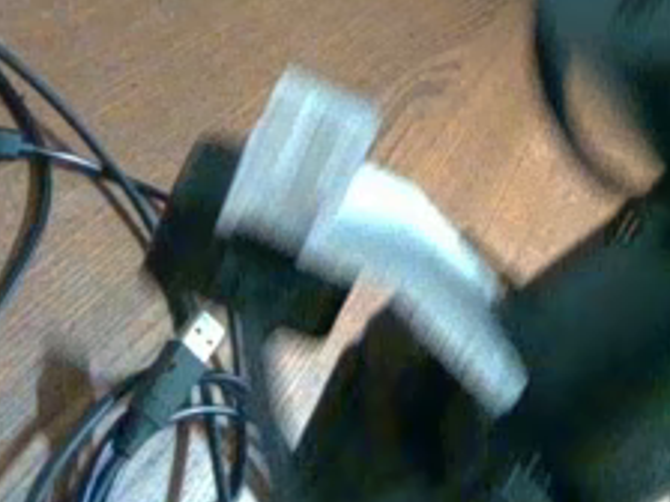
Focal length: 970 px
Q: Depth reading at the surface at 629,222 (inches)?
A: Estimated at 7.9 inches.
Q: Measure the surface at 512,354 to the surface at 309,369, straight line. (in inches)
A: roughly 7.6 inches
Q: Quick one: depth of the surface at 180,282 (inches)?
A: Looks like 7.6 inches.
